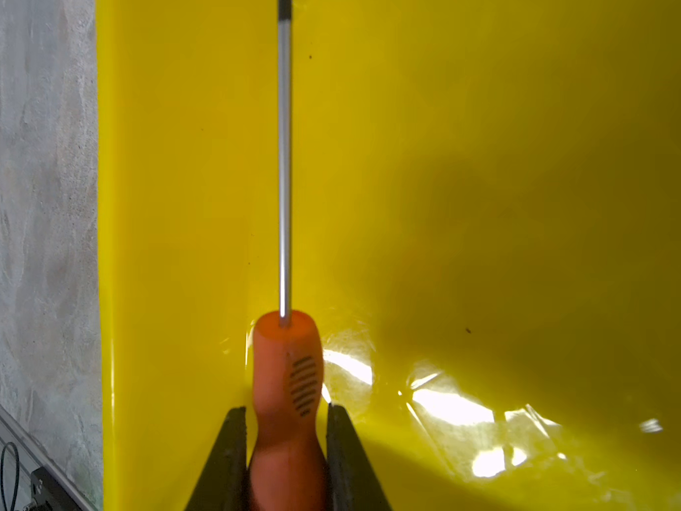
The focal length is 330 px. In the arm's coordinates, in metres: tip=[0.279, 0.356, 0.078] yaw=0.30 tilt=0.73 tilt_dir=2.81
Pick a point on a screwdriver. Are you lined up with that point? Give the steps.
Screwdriver: pixel (286, 374)
Spot straight below the gripper: (370, 348)
Gap right in the image ~ 0.010 m, ignoring height (the point only appears left of the landing spot because of the viewpoint)
Gap up in the image ~ 0.022 m, ignoring height (the point only appears below the landing spot because of the viewpoint)
Image right, in the arm's axes = (cos(yaw), sin(yaw)) = (cos(0.30), sin(0.30)) = (0.955, 0.296)
Image up, in the arm's axes = (-sin(yaw), cos(yaw)) = (-0.296, 0.955)
Move = gap right * image right + gap up * image up = 0.010 * (0.955, 0.296) + 0.022 * (-0.296, 0.955) = (0.003, 0.024) m
Goal = tip + move = (0.279, 0.356) + (0.003, 0.024) = (0.282, 0.380) m
Distance to move = sqrt(0.003**2 + 0.024**2) = 0.024 m
Lined up (within 0.02 m)? 0.024 >= 0.02, so no
